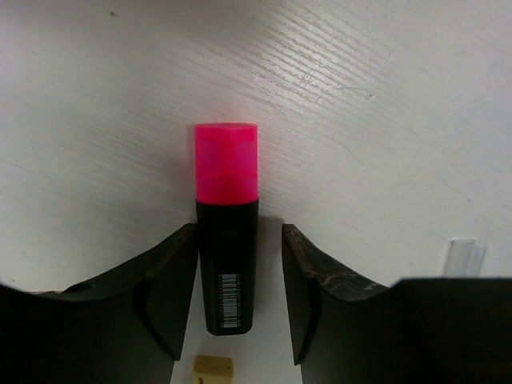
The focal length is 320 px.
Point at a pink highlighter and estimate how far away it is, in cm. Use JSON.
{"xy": [226, 146], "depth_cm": 12.5}
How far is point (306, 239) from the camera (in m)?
0.12
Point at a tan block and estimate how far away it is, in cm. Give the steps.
Position in the image: (212, 370)
Opposite edges: (194, 369), (233, 369)
Size in pixels = 233 − 194 = 39 px
Actual size ≈ 2.1 cm
Distance from the camera = focal length × actual size ÷ size in pixels = 320 × 2.1 ÷ 39 = 17.2 cm
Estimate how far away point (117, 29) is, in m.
0.12
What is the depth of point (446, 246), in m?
0.17
